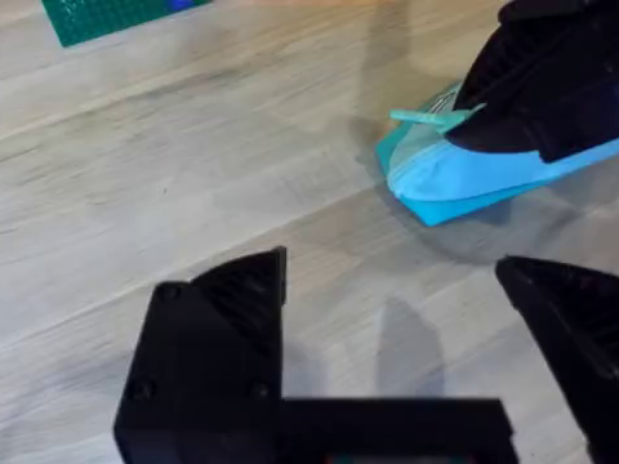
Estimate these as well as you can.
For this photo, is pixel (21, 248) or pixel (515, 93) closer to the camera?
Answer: Pixel (515, 93).
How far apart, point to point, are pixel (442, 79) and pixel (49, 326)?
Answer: Approx. 351 millimeters.
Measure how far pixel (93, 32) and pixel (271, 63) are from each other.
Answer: Approx. 137 millimeters.
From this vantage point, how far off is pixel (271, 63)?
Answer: Approx. 374 millimeters.
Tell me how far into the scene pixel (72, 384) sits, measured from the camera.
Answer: Approx. 282 millimeters.
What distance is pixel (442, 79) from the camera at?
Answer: Approx. 399 millimeters.
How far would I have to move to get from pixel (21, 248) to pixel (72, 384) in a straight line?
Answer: Approx. 96 millimeters.
